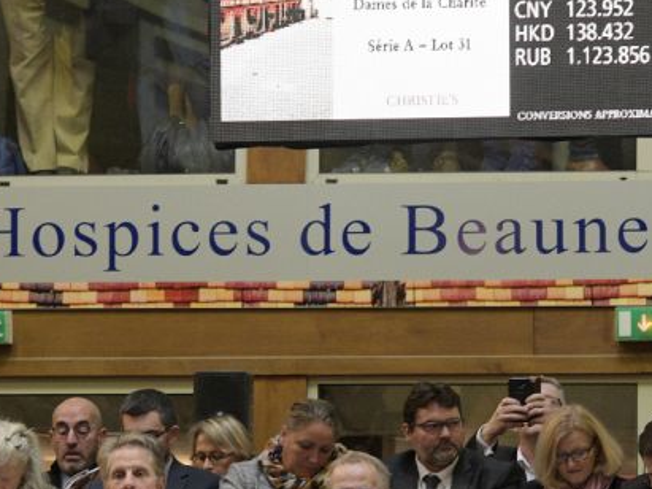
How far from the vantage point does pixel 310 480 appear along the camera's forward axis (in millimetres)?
18207

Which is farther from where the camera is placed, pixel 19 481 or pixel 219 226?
pixel 219 226

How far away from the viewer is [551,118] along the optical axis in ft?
62.1

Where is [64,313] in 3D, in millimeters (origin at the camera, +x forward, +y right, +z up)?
(23405, -1094, -289)

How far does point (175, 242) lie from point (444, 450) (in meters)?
5.13

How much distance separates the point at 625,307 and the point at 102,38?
9.03 ft

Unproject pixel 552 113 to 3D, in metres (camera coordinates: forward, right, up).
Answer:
(18.94, 0.77, 0.44)

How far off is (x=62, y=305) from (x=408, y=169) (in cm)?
156

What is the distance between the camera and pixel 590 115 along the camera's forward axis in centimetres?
1886

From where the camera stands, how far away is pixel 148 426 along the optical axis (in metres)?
19.6

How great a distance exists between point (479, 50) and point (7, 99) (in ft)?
17.4

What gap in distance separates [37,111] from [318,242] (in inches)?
59.9

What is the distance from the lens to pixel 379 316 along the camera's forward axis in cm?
2317

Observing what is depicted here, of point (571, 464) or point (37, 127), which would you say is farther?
point (37, 127)

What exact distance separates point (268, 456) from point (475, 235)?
474 centimetres

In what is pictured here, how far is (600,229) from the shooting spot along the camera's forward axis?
2303 centimetres

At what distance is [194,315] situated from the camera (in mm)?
23338

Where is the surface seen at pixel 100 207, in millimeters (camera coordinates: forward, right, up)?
(23502, -945, 156)

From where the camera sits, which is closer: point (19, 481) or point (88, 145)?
point (19, 481)

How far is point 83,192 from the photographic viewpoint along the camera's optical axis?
23.5m

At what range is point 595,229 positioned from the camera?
23.0 m
